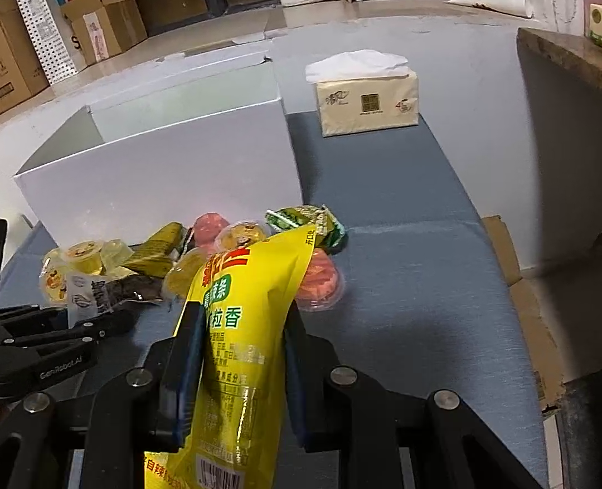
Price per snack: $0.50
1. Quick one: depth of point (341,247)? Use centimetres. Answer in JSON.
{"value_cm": 29.3}
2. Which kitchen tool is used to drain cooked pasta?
A colander
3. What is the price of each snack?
$0.50
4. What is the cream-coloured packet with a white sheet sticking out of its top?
A pack of tissues
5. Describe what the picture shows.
A black robot gripper holds a bright yellow snack bag over a dark table with small packaged snacks, an open white box and a pack of tissues.
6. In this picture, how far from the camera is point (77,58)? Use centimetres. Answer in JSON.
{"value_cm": 69.3}
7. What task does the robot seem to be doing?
Picking up snacks, likely to box them
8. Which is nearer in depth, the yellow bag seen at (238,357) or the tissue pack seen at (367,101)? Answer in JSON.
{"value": "yellow bag"}
